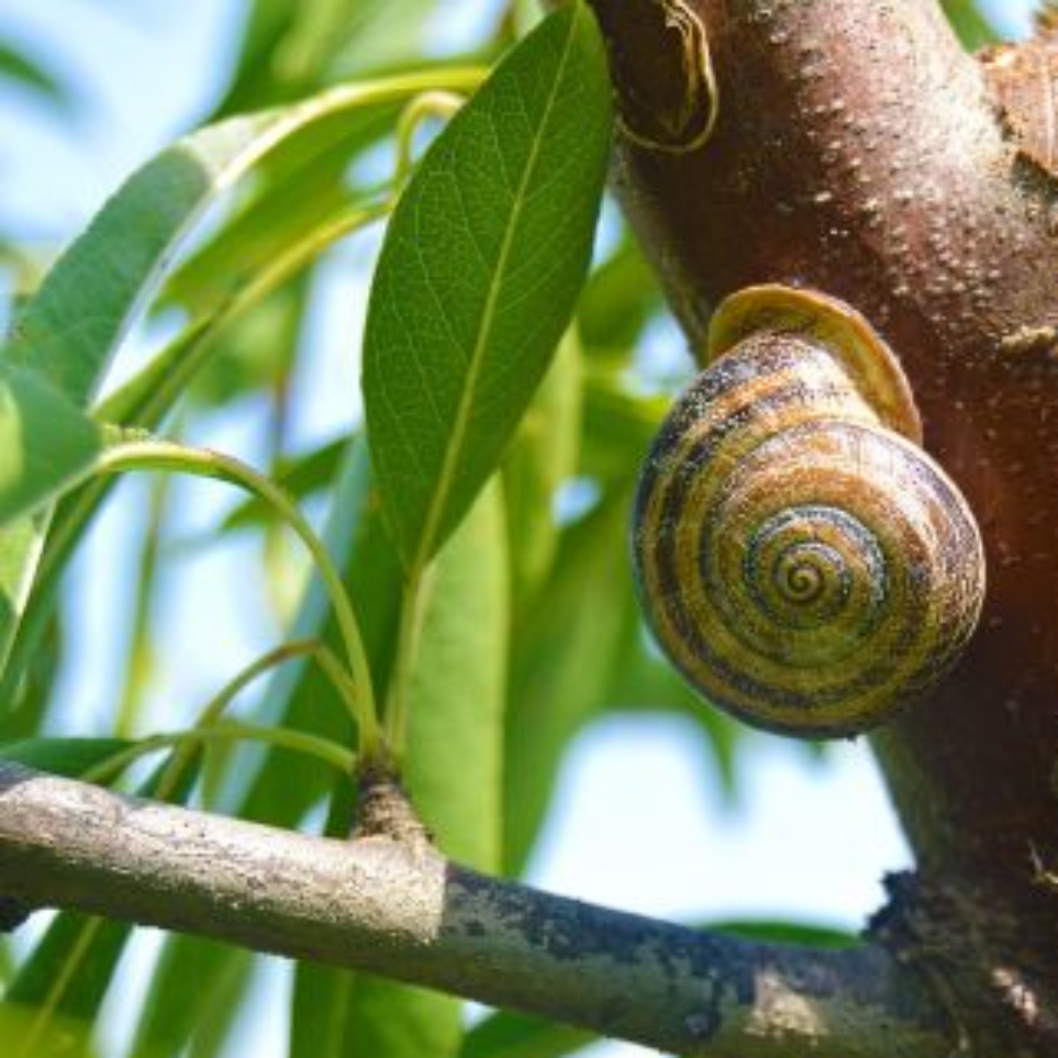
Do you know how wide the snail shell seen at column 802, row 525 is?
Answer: 24 mm
